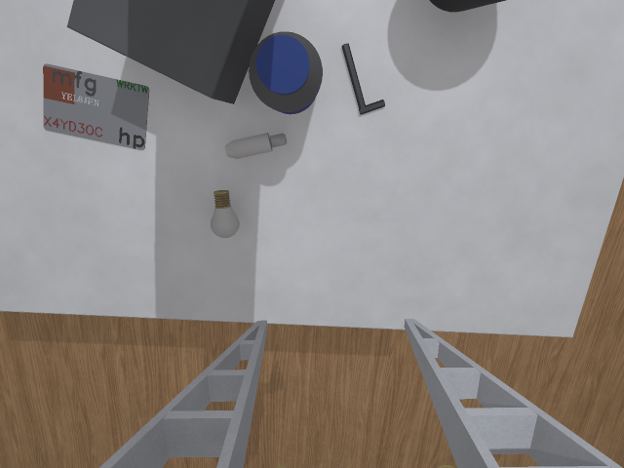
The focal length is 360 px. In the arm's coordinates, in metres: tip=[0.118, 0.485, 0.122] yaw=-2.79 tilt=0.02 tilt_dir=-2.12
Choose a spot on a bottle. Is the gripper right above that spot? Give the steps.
Bottle: pixel (286, 72)
Where the gripper would land: (319, 217)
Offset right in the picture ≈ -0.024 m
Offset up in the picture ≈ 0.113 m
Picture right, in the arm's axes = (cos(yaw), sin(yaw)) = (cos(-2.79), sin(-2.79)) = (-0.939, -0.344)
Picture up, in the arm's axes = (-sin(yaw), cos(yaw)) = (0.344, -0.939)
Move = offset right × picture right + offset up × picture up = -0.024 × (-0.939, -0.344) + 0.113 × (0.344, -0.939) = (0.061, -0.098) m
Goal = tip + move = (0.118, 0.485) + (0.061, -0.098) = (0.179, 0.387) m
Distance to move = √(0.061² + (-0.098)²) = 0.115 m
Lined up (within 0.02 m)? 0.115 ≥ 0.02, so no
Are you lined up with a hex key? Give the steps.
Hex key: pixel (357, 86)
Where the gripper would land: (319, 217)
Offset right in the picture ≈ 0.031 m
Offset up in the picture ≈ 0.114 m
Picture right, in the arm's axes = (cos(yaw), sin(yaw)) = (cos(-2.79), sin(-2.79)) = (-0.939, -0.344)
Picture up, in the arm's axes = (-sin(yaw), cos(yaw)) = (0.344, -0.939)
Move = offset right × picture right + offset up × picture up = 0.031 × (-0.939, -0.344) + 0.114 × (0.344, -0.939) = (0.010, -0.118) m
Goal = tip + move = (0.118, 0.485) + (0.010, -0.118) = (0.128, 0.367) m
Distance to move = √(0.010² + (-0.118)²) = 0.118 m
Lined up (within 0.02 m)? 0.118 ≥ 0.02, so no
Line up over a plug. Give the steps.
Plug: pixel (253, 145)
Where the gripper would land: (319, 217)
Offset right in the picture ≈ -0.056 m
Offset up in the picture ≈ 0.067 m
Picture right, in the arm's axes = (cos(yaw), sin(yaw)) = (cos(-2.79), sin(-2.79)) = (-0.939, -0.344)
Picture up, in the arm's axes = (-sin(yaw), cos(yaw)) = (0.344, -0.939)
Move = offset right × picture right + offset up × picture up = -0.056 × (-0.939, -0.344) + 0.067 × (0.344, -0.939) = (0.076, -0.044) m
Goal = tip + move = (0.118, 0.485) + (0.076, -0.044) = (0.194, 0.441) m
Distance to move = √(0.076² + (-0.044)²) = 0.088 m
Already lined up (within 0.02 m)? 0.088 ≥ 0.02, so no
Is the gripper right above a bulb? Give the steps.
Bulb: pixel (223, 215)
Where the gripper would land: (319, 217)
Offset right in the picture ≈ -0.085 m
Offset up in the picture ≈ 0.009 m
Picture right, in the arm's axes = (cos(yaw), sin(yaw)) = (cos(-2.79), sin(-2.79)) = (-0.939, -0.344)
Picture up, in the arm's axes = (-sin(yaw), cos(yaw)) = (0.344, -0.939)
Move = offset right × picture right + offset up × picture up = -0.085 × (-0.939, -0.344) + 0.009 × (0.344, -0.939) = (0.083, 0.021) m
Goal = tip + move = (0.118, 0.485) + (0.083, 0.021) = (0.201, 0.506) m
Distance to move = √(0.083² + 0.021²) = 0.086 m
Lined up (within 0.02 m)? 0.086 ≥ 0.02, so no
